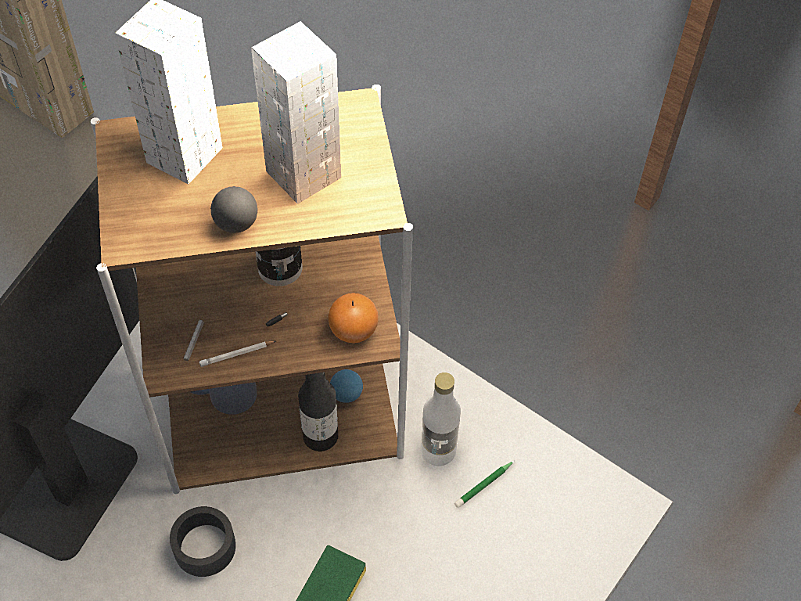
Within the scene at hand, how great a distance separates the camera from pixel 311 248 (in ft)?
5.98

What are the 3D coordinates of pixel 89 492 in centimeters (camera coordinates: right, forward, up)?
(-50.8, 192.3, -31.4)

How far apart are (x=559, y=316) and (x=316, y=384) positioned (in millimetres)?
1420

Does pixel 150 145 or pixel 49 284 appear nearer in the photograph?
pixel 150 145

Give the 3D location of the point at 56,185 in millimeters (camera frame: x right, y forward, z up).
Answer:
(-977, 3346, 326)

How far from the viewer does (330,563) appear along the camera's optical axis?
72.43 inches

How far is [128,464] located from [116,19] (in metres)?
2.17

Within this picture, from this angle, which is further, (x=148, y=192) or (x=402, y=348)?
(x=402, y=348)

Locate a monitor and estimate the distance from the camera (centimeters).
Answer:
[52,383], 176.1 centimeters

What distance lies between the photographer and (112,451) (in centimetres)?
196.5

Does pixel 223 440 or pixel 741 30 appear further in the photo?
pixel 741 30

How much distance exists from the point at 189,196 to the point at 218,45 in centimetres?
230.8

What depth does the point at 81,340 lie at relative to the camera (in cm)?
180.0

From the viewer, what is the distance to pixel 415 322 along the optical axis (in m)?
3.10

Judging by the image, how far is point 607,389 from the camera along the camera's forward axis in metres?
3.00

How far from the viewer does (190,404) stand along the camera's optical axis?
2.02 metres

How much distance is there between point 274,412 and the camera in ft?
6.60

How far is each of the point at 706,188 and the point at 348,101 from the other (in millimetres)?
2038

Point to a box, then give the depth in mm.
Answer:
[298, 110], 1345 mm
